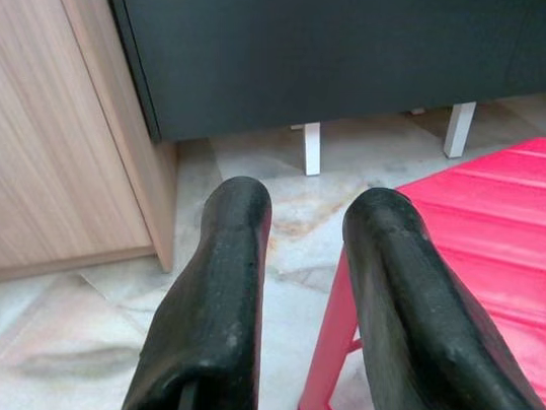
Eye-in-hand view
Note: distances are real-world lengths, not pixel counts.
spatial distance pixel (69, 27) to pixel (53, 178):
252 mm.
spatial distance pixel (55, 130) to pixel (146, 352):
644 mm.
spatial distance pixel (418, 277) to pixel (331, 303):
380 mm.
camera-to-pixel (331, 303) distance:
434 mm.
